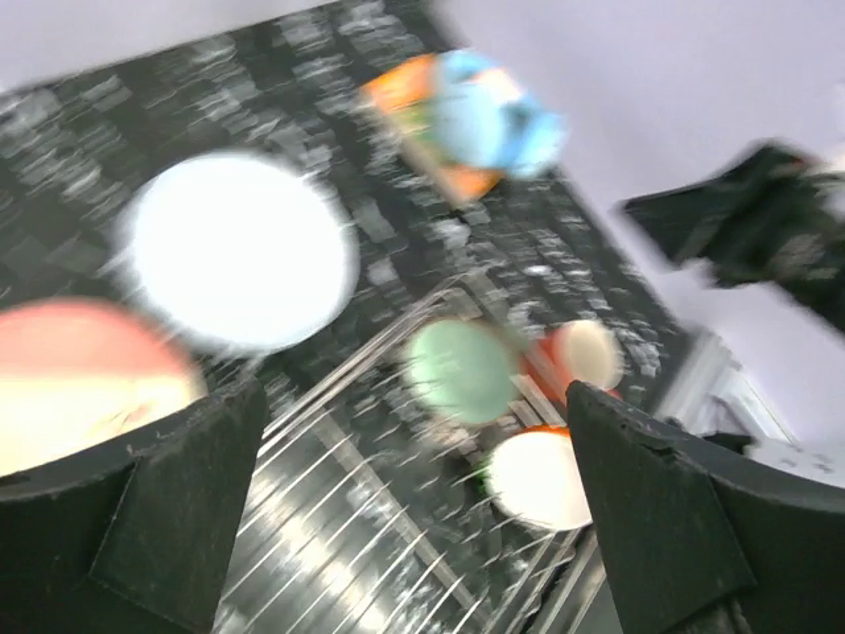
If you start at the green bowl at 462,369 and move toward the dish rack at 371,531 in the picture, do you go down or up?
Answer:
down
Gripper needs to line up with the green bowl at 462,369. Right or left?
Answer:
right
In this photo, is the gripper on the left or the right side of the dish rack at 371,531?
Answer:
right
